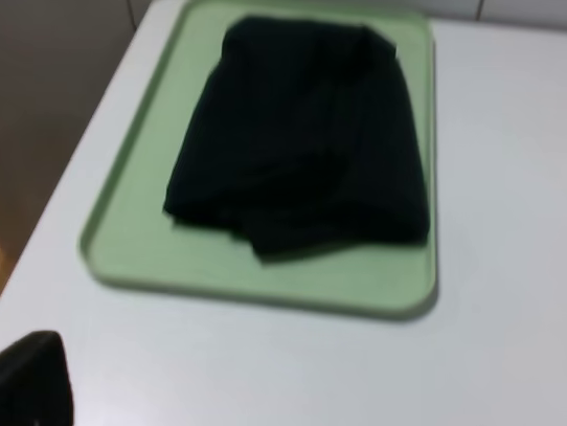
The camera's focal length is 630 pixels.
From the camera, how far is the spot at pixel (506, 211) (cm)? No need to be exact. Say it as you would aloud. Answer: fifty-one centimetres
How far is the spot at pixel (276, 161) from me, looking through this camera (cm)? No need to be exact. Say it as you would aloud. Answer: forty-five centimetres
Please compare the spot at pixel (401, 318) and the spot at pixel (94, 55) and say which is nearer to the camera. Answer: the spot at pixel (401, 318)
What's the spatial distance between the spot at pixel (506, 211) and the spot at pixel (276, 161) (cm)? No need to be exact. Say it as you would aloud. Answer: twenty centimetres
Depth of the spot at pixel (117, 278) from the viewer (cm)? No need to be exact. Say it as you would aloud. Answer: forty-six centimetres
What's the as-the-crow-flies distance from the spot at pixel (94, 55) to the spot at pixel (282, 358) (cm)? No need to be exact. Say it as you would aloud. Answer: fifty-four centimetres
